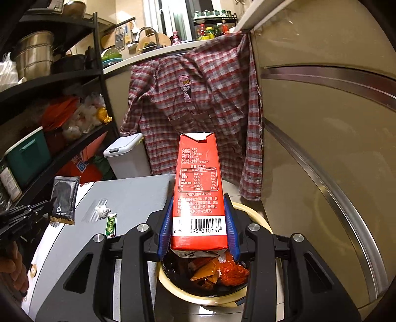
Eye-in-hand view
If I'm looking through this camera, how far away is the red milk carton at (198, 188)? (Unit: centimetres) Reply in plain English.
The z-distance from the camera to the red milk carton at (198, 188) is 11 centimetres.

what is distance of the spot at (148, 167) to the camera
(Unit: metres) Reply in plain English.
Seen from the camera, the spot at (148, 167) lies at a depth of 0.97 metres.

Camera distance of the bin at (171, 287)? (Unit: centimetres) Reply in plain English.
The depth of the bin at (171, 287) is 22 centimetres.

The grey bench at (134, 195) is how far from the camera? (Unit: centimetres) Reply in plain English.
The camera is separated from the grey bench at (134, 195) by 44 centimetres.

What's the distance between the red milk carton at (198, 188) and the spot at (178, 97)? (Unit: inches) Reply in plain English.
The red milk carton at (198, 188) and the spot at (178, 97) sit about 31 inches from each other.

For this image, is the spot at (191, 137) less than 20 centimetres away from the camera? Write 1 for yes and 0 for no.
1

